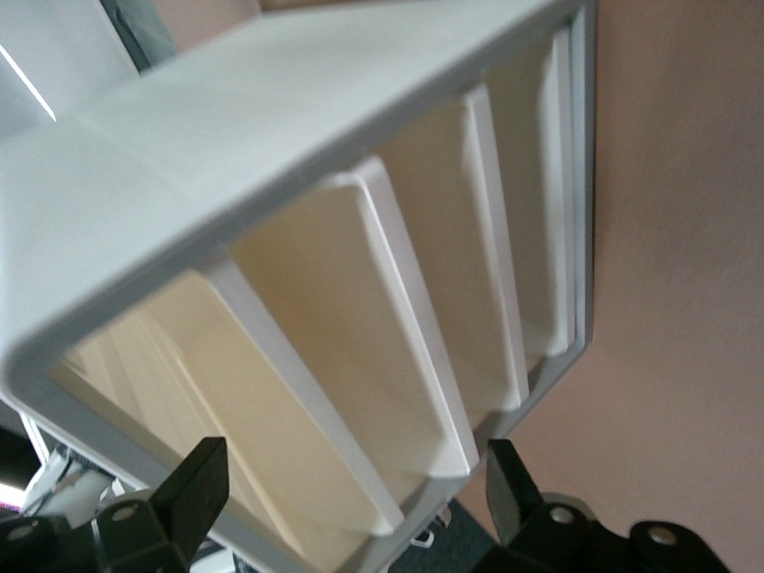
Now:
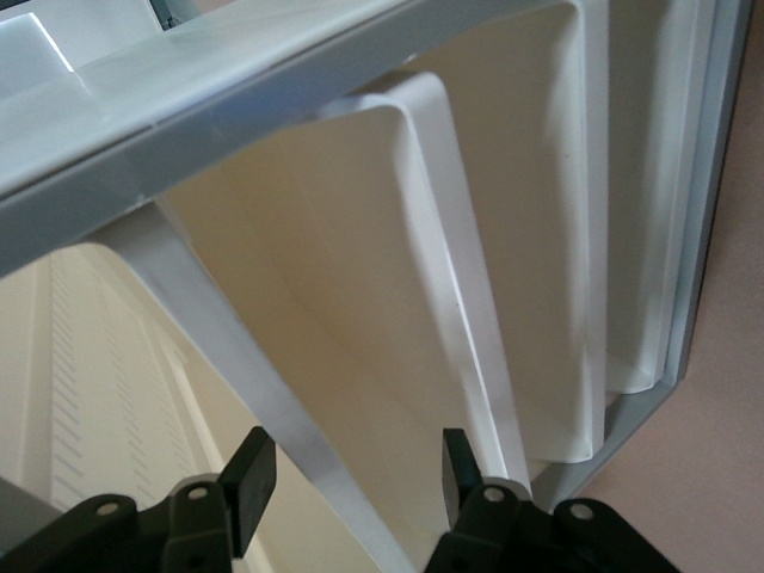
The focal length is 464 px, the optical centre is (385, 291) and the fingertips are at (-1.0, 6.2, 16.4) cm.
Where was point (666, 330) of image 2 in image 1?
[572, 306]
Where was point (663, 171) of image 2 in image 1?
[552, 189]
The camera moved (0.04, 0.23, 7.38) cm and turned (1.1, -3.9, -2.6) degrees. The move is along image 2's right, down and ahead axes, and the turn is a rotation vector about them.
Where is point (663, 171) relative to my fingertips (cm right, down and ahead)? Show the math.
Match in image 1: (552, 189)
Lens distortion: small
Without the rotation = (552, 189) rotated by (-1.1, 3.9, 2.6) degrees = (592, 204)
Parallax in x = 592 - 663 = -71 px
Pixels from centre = 592 - 385 = 207 px
Depth = (focal length * move right - pixels from centre * move ahead) / parallax = (464 * 0.04 - 207 * 7.38) / (-71) = (18.56 - 1527.66) / (-71) = -1509.1 / (-71) = 21.3 cm
Right of the camera: about 12.9 cm
Down from the camera: about -5.6 cm
From the fingertips = (right, down, depth) - fingertips = (12.9, -5.6, 21.3) - (-1.0, 6.2, 16.4) = (13.9, -11.8, 4.9) cm
Would the fingertips close on that exact spot? no
